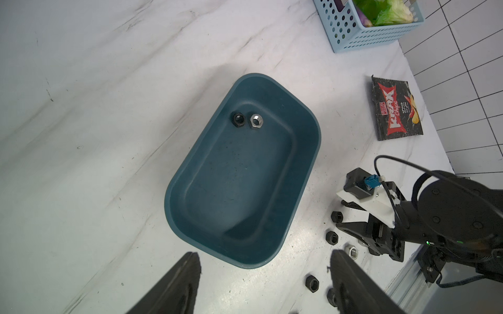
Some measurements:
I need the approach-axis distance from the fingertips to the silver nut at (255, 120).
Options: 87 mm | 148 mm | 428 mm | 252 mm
252 mm
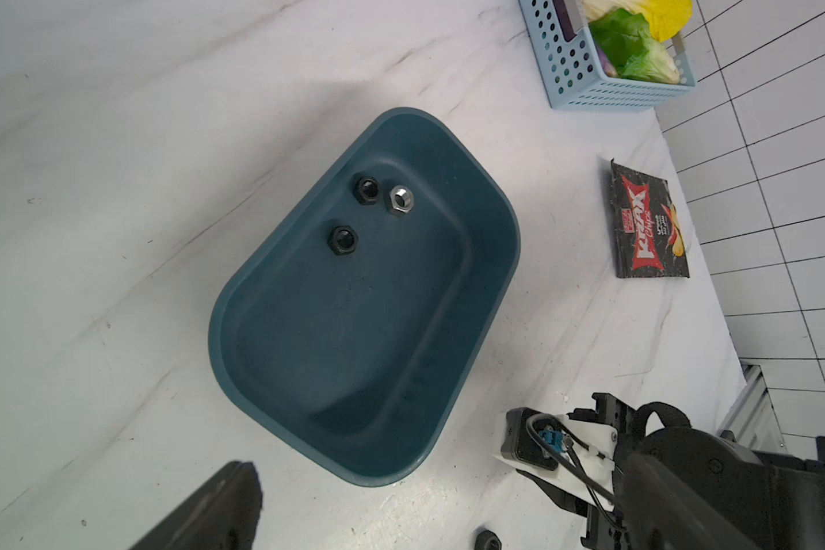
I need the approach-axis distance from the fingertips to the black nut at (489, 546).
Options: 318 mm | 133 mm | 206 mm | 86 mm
133 mm
